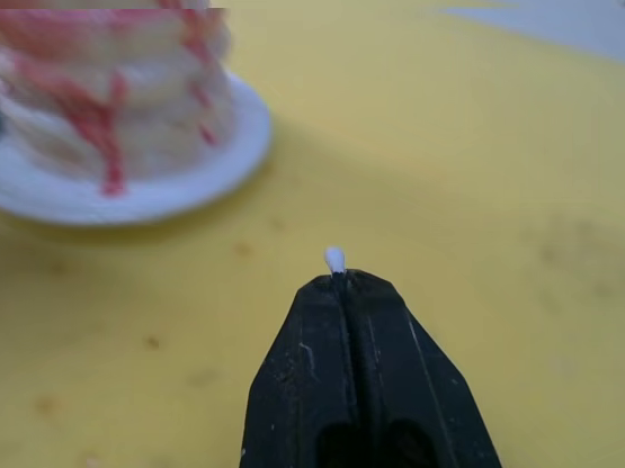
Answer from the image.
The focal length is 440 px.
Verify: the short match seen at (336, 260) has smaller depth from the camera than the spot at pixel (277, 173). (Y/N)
Y.
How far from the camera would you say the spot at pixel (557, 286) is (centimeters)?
~16.1 centimeters.
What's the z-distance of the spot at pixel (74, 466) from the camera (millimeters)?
~100 millimeters.
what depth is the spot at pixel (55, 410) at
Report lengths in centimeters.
~10.8 centimeters.
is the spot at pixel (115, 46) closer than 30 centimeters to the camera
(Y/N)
Y.
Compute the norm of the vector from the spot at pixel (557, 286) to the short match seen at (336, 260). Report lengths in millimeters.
~84 millimeters.
